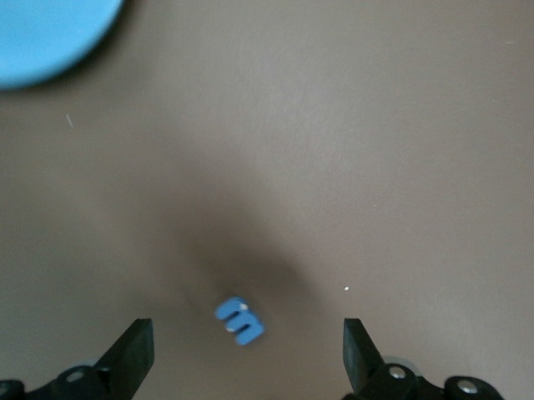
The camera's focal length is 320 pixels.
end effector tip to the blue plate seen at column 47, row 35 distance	227 mm.
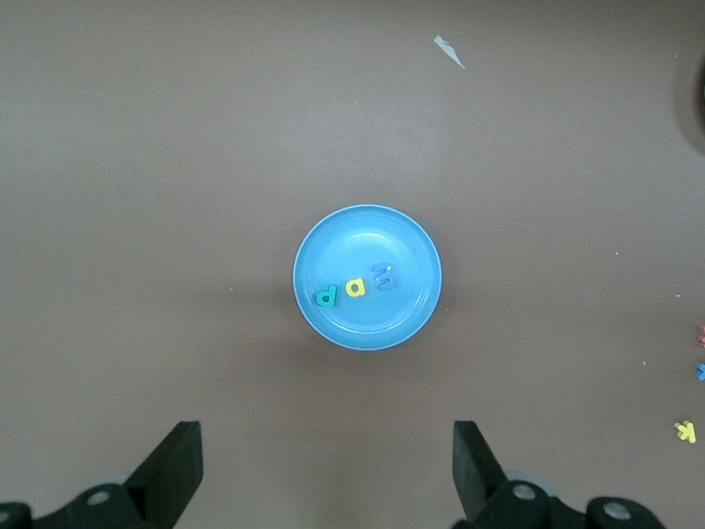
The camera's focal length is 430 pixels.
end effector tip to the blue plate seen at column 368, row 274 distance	427 mm.
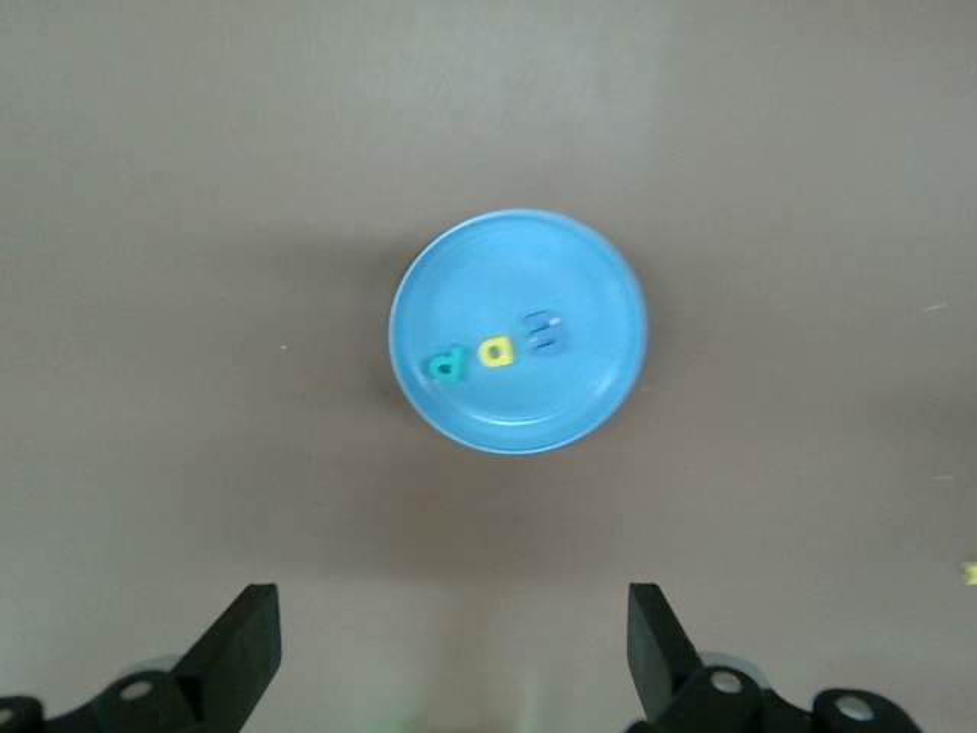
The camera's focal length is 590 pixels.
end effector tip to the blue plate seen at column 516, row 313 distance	329 mm.
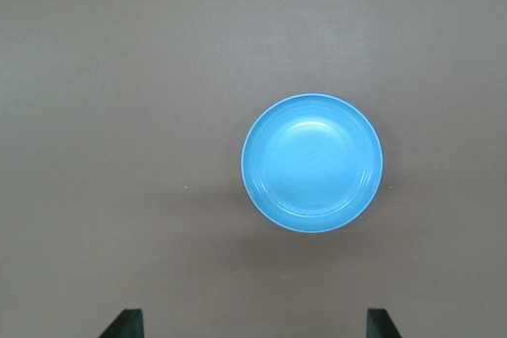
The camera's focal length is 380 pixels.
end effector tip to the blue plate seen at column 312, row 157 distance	396 mm.
